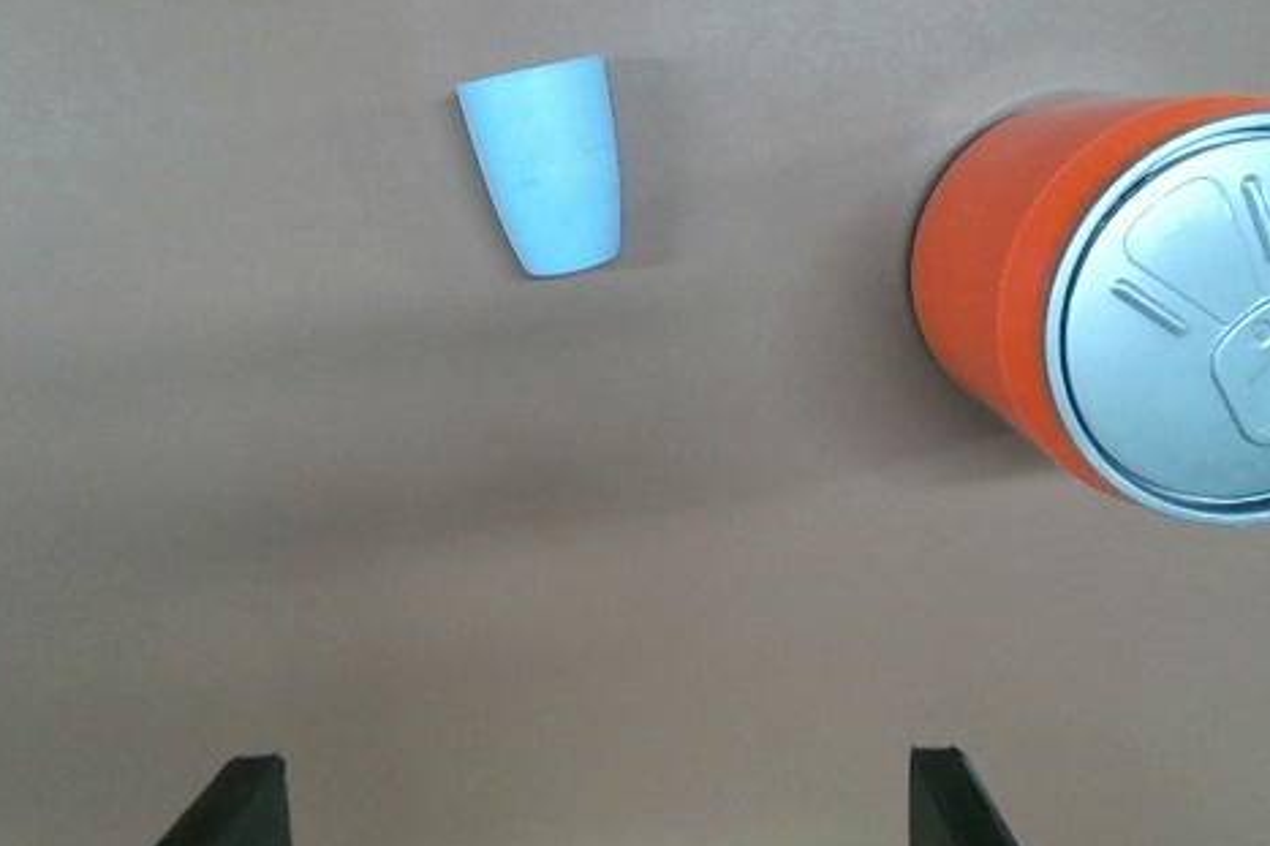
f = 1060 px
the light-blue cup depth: 21 inches.
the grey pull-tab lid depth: 16 inches.
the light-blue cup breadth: 3 inches.
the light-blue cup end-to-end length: 4 inches.
